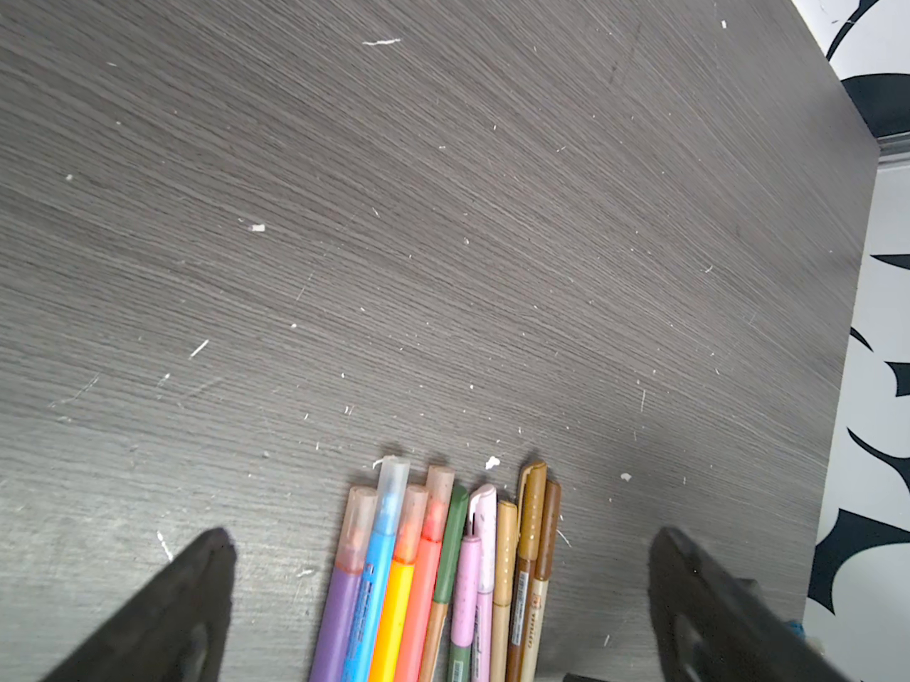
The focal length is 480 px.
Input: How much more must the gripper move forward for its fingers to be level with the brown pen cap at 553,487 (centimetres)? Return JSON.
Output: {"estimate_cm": 16.5}
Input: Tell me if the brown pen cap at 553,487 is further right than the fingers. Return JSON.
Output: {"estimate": true}
